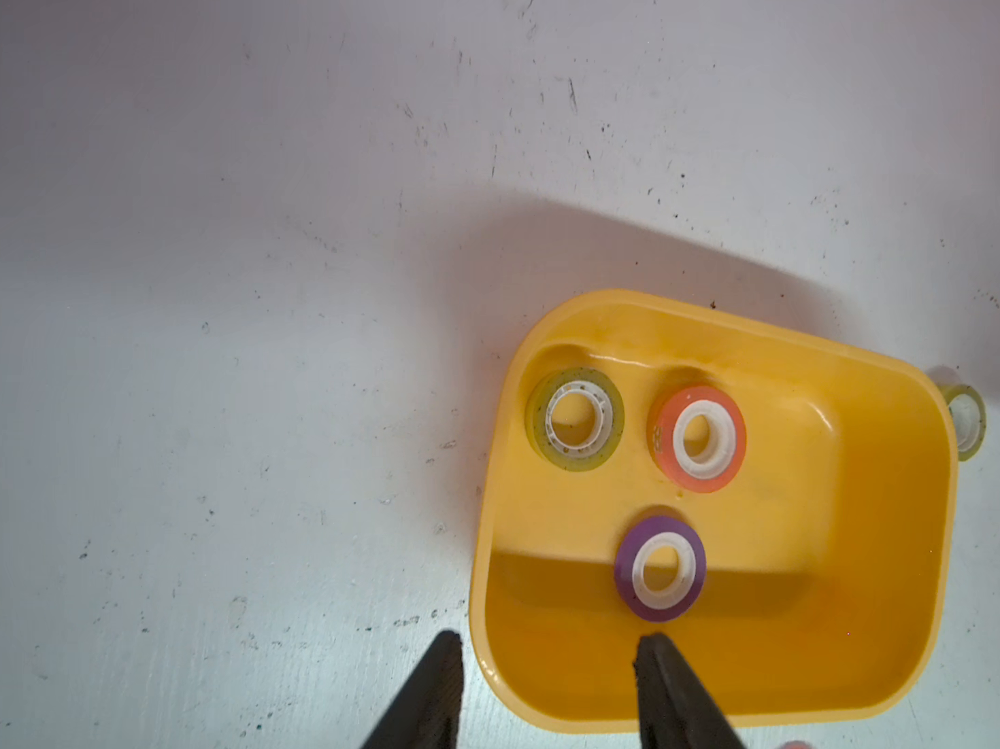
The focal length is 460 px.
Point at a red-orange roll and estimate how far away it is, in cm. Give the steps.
Pixel: (703, 471)
Endpoints: (648, 439), (745, 439)
Size in the image = 745 − 648 = 97 px
Physical size ≈ 5.6 cm
Depth = focal length × physical size / size in the image = 460 × 5.6 / 97 = 26.6 cm
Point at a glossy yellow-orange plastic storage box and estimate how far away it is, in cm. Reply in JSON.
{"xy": [807, 633], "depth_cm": 26.0}
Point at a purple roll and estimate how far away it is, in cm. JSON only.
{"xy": [657, 604], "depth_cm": 25.1}
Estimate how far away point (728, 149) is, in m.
0.269
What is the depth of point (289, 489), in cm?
20.6
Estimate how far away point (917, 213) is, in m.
0.311
